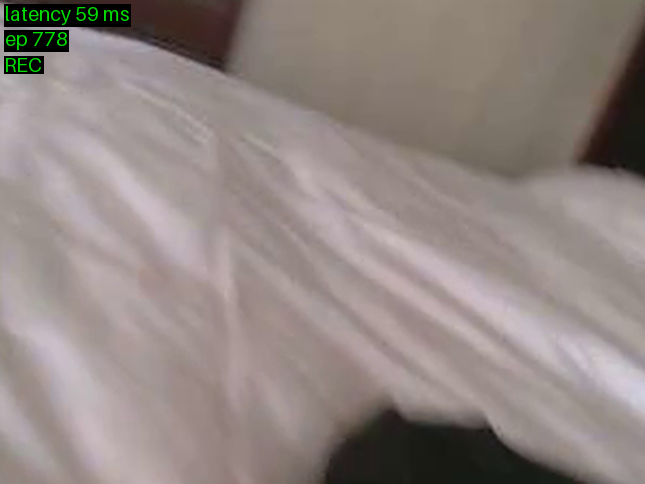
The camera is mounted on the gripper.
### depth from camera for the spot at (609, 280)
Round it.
Approx. 40 inches.

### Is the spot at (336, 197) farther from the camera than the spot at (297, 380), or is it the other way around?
The spot at (336, 197).

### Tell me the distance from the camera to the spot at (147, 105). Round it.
Approx. 41 inches.

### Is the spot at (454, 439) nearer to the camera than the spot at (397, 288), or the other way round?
The spot at (454, 439).

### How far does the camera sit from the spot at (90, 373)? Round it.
Approx. 17 inches.

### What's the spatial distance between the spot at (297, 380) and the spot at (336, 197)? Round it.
Approx. 18 inches.

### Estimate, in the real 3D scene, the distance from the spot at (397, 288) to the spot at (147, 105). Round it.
Approx. 17 inches.

